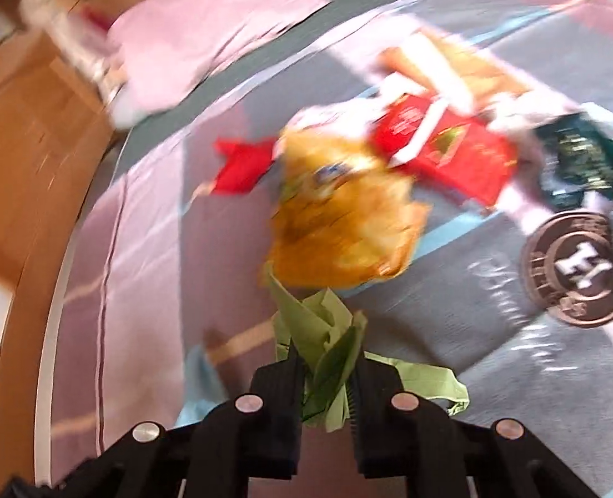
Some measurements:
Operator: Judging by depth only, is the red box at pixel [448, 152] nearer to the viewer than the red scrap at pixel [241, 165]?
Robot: yes
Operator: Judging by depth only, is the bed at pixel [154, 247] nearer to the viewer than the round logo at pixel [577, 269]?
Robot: no
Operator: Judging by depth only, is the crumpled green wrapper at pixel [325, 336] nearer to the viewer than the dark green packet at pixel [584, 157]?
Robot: yes
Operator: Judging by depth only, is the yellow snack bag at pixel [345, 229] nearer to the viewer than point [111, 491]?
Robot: no
